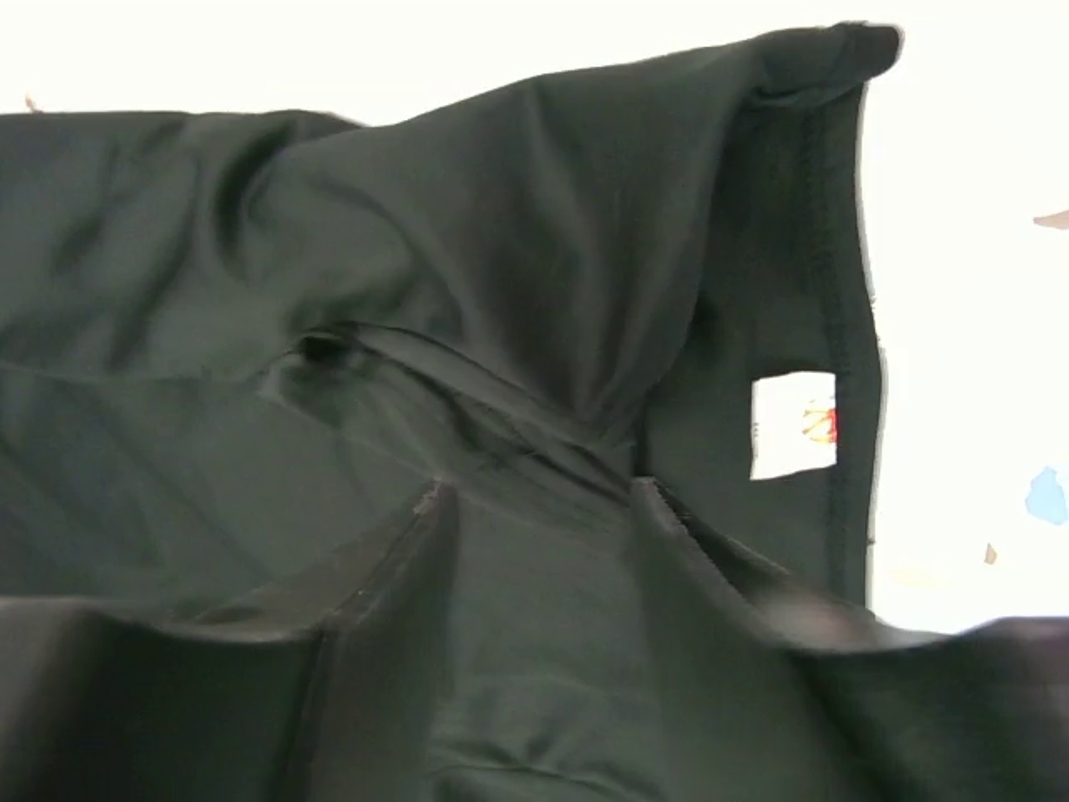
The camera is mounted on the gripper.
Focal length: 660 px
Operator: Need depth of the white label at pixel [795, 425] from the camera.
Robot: Approx. 19.2 centimeters.
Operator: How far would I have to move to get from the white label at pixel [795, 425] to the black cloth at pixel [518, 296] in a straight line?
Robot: Approx. 8.9 centimeters.
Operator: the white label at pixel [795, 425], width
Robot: Approx. 2.3 centimeters.
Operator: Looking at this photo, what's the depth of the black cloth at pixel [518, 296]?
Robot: Approx. 17.2 centimeters.
